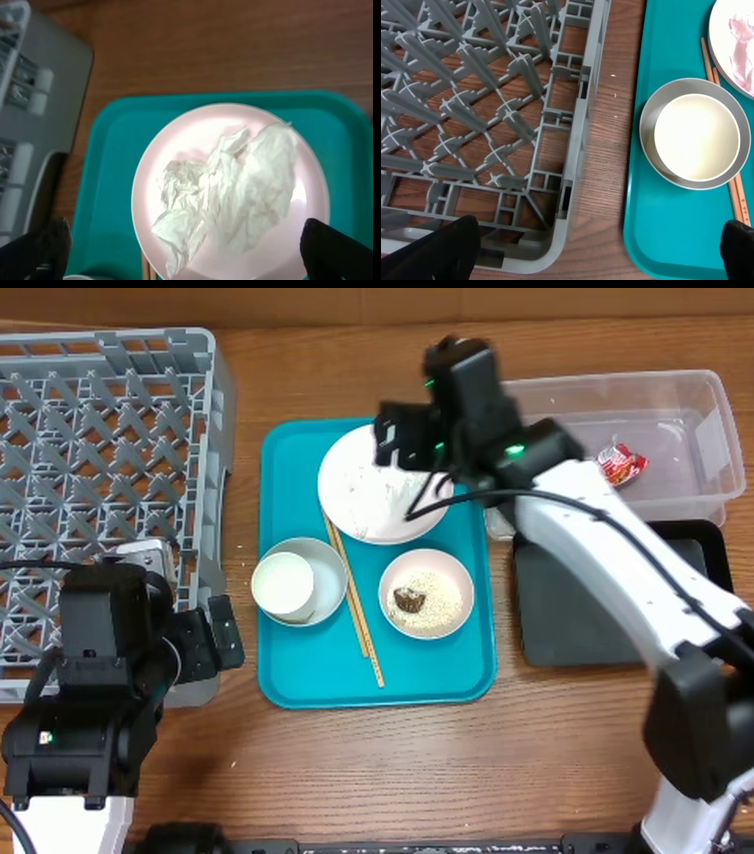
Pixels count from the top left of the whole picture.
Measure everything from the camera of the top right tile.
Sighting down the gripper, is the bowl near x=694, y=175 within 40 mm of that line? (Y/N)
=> N
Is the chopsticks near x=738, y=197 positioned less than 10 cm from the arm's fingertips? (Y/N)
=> N
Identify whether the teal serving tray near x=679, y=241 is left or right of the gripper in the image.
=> right
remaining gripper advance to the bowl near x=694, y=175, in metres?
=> roughly 0.109 m
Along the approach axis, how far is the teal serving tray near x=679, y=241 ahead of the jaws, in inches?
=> roughly 5.4 in
